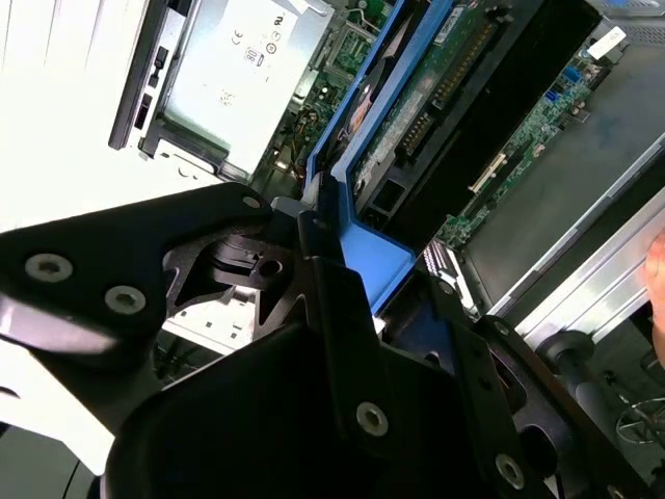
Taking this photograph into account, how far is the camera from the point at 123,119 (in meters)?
0.286

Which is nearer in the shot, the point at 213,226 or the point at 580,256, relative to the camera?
the point at 213,226

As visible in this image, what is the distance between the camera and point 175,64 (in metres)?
0.274

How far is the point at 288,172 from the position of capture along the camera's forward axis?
428 millimetres

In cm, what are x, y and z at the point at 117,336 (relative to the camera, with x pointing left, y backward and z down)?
(3.3, -6.3, 1.4)

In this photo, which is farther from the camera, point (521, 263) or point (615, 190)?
point (521, 263)

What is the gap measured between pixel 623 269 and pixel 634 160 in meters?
0.280

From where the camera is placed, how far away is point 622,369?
161.6 centimetres

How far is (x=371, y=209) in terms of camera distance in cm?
13.3

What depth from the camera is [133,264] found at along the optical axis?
7.5 centimetres

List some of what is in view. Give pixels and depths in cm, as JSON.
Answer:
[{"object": "blue rail", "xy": [369, 261], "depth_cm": 12.9}]

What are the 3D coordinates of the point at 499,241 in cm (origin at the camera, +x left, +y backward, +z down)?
(-17.2, -42.0, -0.6)

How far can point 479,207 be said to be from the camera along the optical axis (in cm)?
46.8

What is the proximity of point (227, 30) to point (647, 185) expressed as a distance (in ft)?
1.018

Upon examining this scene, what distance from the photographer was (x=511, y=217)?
0.424 metres

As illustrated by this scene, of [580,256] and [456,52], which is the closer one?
[456,52]

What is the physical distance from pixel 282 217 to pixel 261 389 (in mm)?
60

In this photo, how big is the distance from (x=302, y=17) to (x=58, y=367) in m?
0.258
